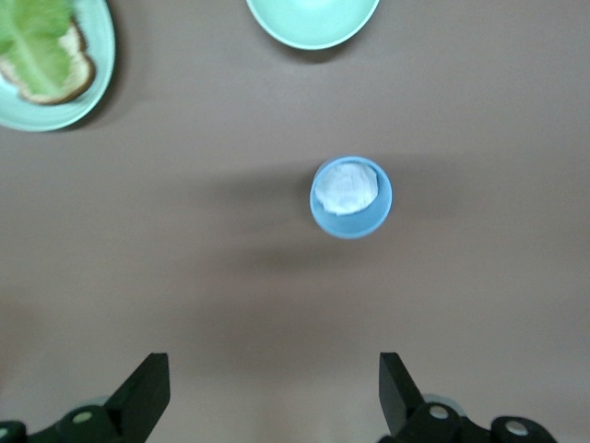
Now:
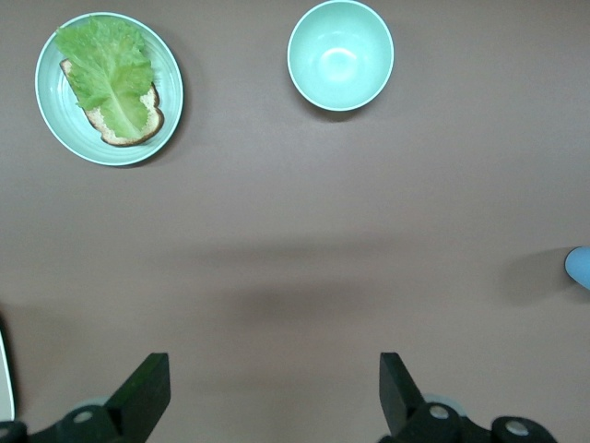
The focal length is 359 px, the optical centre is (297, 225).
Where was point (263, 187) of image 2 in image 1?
[228, 151]
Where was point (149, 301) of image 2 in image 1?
[109, 285]
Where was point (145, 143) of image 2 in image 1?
[77, 100]
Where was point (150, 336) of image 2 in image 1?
[115, 322]
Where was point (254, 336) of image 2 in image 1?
[231, 319]
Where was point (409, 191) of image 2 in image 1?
[407, 150]
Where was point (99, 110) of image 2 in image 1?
[6, 58]
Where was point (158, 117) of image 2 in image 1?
[86, 66]
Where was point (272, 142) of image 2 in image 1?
[235, 93]
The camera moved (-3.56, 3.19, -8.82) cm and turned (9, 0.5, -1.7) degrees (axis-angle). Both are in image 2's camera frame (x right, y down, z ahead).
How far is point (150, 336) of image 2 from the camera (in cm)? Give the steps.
In image 1: (115, 322)
Lens distortion: small
With the camera's turn undone = (115, 322) rotated by (-9, -0.5, 1.7) degrees = (97, 380)
Shift in x = 97 - 150 = -53 px
Pixels from centre = 97 - 297 = -200 px
Depth = (focal length * move right - pixels from centre * move ahead) / shift = (359 * (-3.56) - (-200) * (-8.82)) / (-53) = (-1278.04 - 1764) / (-53) = -3042.04 / (-53) = 57.4 cm
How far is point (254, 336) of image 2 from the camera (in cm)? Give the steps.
In image 1: (231, 319)
Lens distortion: small
With the camera's turn undone = (231, 319) rotated by (-9, -0.5, 1.7) degrees = (220, 380)
Shift in y = 380 - 336 = 44 px
Pixels from centre = 380 - 225 = 155 px
Depth = (focal length * move down - pixels from centre * move ahead) / shift = (359 * 3.19 - 155 * (-8.82)) / 44 = (1145.21 - (-1367.1)) / 44 = 2512.31 / 44 = 57.1 cm
